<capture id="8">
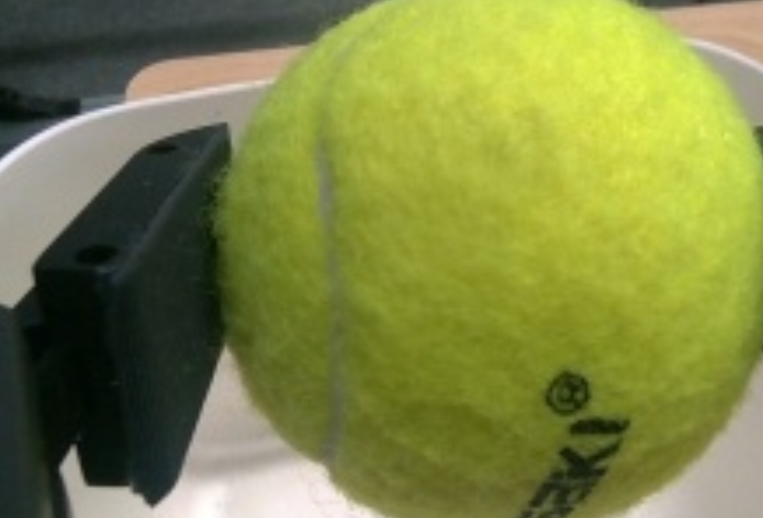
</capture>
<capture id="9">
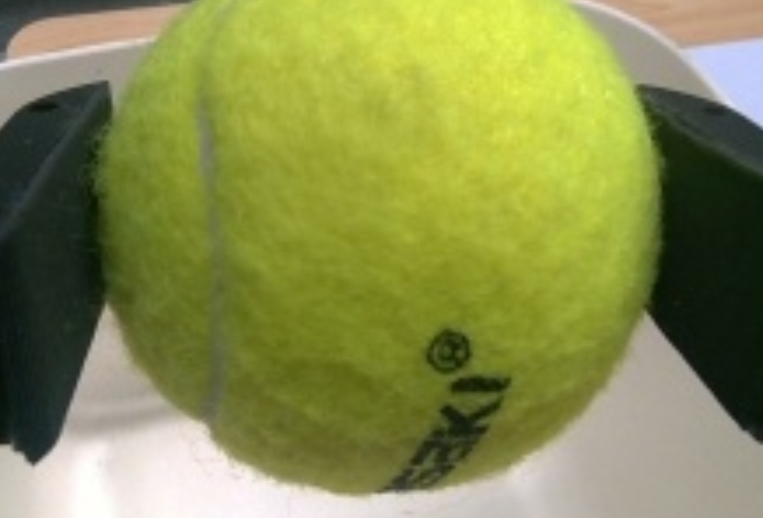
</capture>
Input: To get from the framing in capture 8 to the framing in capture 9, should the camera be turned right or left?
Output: right
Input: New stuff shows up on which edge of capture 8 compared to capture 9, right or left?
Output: left
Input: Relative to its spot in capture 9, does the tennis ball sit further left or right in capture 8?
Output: right
